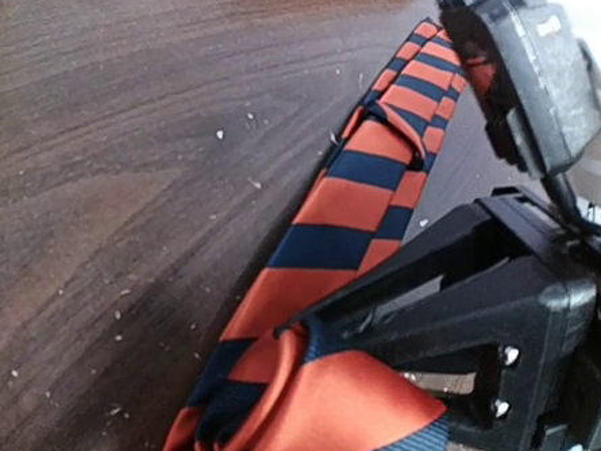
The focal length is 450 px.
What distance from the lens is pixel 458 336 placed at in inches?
4.27

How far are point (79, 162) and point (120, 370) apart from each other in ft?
0.222

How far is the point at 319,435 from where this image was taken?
85 millimetres

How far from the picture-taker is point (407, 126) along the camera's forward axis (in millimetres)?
257

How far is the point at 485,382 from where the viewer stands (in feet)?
0.394

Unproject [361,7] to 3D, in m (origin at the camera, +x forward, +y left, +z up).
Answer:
(0.313, -0.043, 0.164)

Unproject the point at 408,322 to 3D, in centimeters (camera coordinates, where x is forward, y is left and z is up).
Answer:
(11.6, -2.9, -2.6)

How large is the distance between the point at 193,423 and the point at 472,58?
126 mm

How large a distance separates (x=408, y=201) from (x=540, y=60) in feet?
0.459

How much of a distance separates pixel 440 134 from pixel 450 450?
203 mm

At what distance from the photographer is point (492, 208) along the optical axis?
145mm

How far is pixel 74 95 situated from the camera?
14.5cm

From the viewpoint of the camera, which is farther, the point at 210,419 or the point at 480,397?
the point at 480,397

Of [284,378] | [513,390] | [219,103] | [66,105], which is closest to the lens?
[284,378]

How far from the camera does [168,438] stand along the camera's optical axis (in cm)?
11.5

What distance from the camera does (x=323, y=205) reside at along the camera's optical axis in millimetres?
190

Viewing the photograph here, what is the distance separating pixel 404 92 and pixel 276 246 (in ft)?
0.548

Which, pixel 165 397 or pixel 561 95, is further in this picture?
pixel 165 397

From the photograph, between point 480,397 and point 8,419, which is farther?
point 480,397

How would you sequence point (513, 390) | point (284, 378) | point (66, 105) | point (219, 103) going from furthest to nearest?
point (219, 103)
point (66, 105)
point (513, 390)
point (284, 378)

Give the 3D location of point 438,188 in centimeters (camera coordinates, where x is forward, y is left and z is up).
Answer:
(26.9, -8.4, 2.3)

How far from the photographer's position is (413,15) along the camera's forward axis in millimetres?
377

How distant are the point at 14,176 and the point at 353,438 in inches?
4.77
